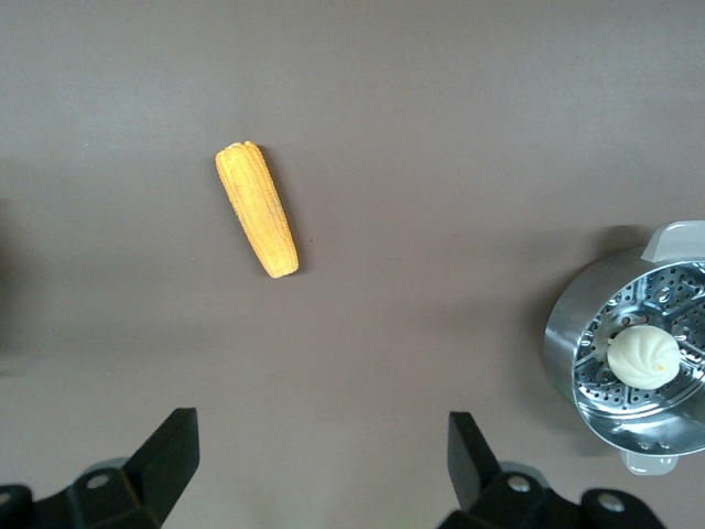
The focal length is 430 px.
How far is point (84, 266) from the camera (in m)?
0.523
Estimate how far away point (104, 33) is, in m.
0.458
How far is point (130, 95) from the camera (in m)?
0.474
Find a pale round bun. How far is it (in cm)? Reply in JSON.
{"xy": [643, 355], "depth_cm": 49.9}
